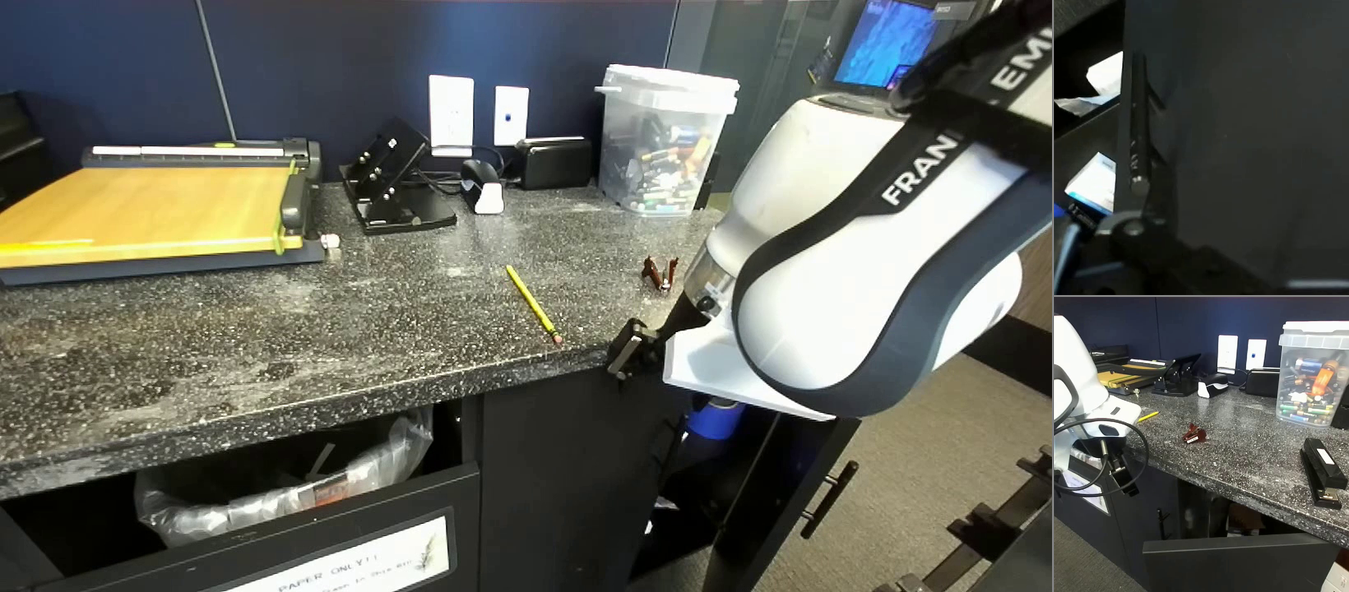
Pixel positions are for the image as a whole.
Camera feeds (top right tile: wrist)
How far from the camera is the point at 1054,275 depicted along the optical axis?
9.8cm

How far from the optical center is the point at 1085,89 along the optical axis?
3.163 feet

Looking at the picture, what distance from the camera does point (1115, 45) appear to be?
91.4 centimetres

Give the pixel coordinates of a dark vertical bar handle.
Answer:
(1140, 126)

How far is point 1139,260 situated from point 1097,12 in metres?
0.84

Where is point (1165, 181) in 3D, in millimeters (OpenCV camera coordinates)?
(-11, 11, 144)

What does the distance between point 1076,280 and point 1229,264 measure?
39 millimetres

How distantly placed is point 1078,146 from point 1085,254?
0.48 meters

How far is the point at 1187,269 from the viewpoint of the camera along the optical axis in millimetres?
93

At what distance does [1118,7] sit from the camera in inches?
34.33

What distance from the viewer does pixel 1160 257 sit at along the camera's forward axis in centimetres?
10.1

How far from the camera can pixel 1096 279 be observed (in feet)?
0.37

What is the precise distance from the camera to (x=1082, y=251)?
115 millimetres

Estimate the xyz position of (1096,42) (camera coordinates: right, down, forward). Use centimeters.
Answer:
(-20.4, -20.6, 90.8)
